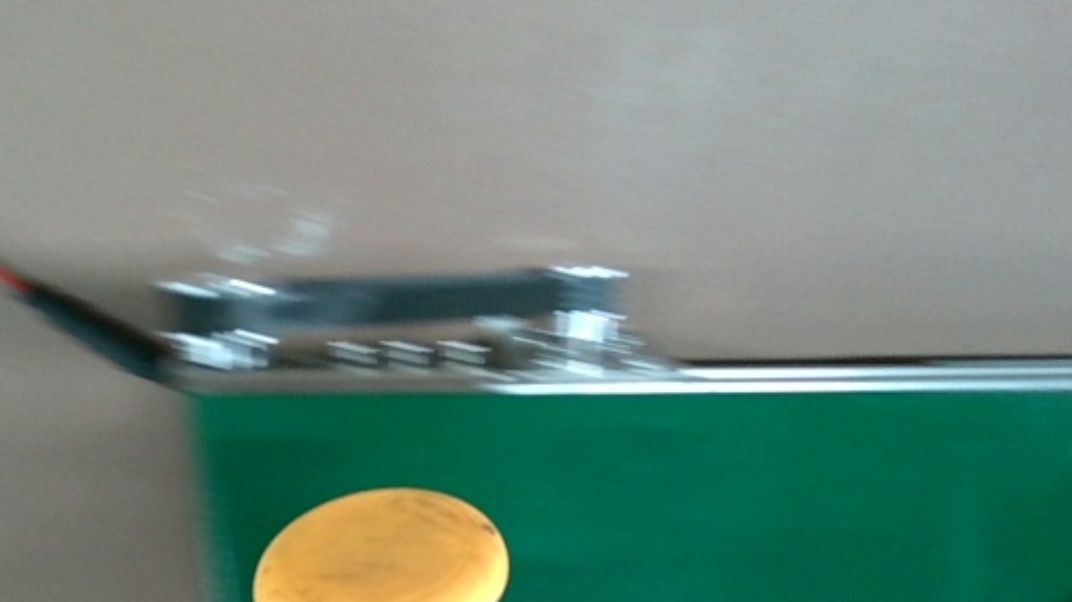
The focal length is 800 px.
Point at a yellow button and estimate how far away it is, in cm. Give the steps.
Pixel: (383, 574)
Opposite edges: (255, 578), (506, 578)
Span in pixels = 506 - 255 = 251 px
Actual span ≈ 3.8 cm
Distance = focal length · actual span / span in pixels = 800 · 3.8 / 251 = 12.1 cm
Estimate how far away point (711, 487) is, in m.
0.217
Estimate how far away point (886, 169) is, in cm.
26.5
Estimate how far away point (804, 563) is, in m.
0.226
